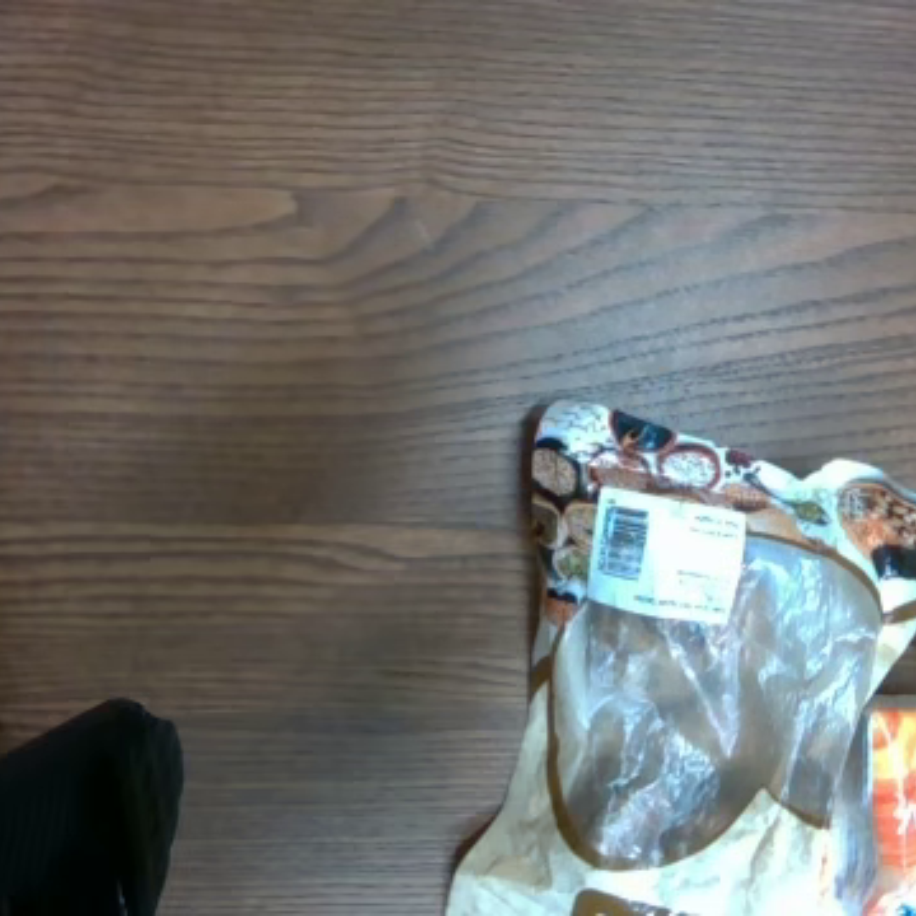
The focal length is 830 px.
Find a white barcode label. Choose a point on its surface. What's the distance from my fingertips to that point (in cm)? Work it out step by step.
Where the fingertips would meet: at (553, 753), depth ≈ 9.5 cm
White barcode label: at (667, 543), depth ≈ 27.0 cm
Ahead = object depth - fingertip depth = 27.0 - 9.5 = 17.5 cm
Right of the fingertips ≈ 3.6 cm
Down from the fingertips ≈ -0.7 cm
Straight-line distance = sqrt(ahead^2 + right^2 + down^2) = sqrt(17.5^2 + 3.6^2 + (-0.7)^2) = 17.9 cm
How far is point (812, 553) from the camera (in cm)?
27.3
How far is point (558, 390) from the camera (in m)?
0.312
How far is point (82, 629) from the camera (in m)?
0.299
